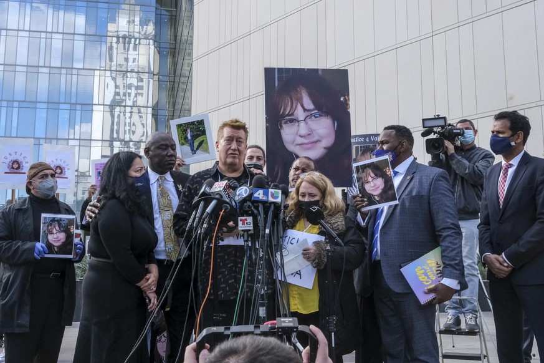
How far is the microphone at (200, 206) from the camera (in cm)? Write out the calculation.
Edges: (211, 178), (188, 233)
True size parallel to the image plane ≈ 36.1 cm
Size in the image = √((211 - 188)² + (233 - 178)²) = 60 px
Focal length ≈ 530 px
Distance from the camera = focal length × true size / size in the image = 530 × 36.1 / 60 = 318.9 cm
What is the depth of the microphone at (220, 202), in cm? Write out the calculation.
Edges: (221, 181), (221, 225)
True size parallel to the image plane ≈ 25.6 cm
Size in the image = 225 - 181 = 44 px
Distance from the camera = focal length × true size / size in the image = 530 × 25.6 / 44 = 308.4 cm
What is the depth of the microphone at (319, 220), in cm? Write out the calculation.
Edges: (305, 213), (343, 243)
True size parallel to the image plane ≈ 32.1 cm
Size in the image = √((343 - 305)² + (243 - 213)²) = 48 px
Distance from the camera = focal length × true size / size in the image = 530 × 32.1 / 48 = 354.4 cm
